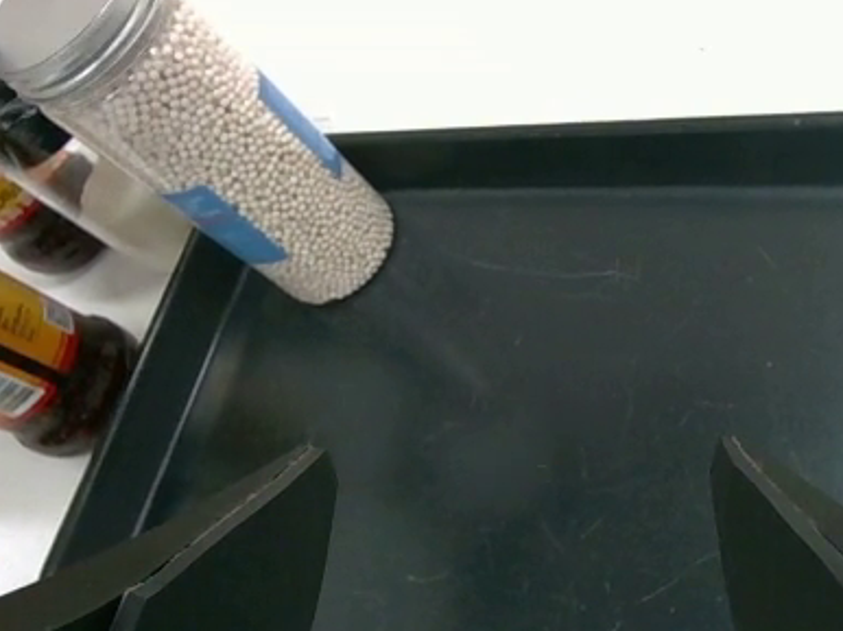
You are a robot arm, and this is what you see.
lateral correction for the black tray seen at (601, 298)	0.025 m right
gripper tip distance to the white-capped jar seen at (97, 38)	0.192 m
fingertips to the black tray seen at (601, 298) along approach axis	0.138 m
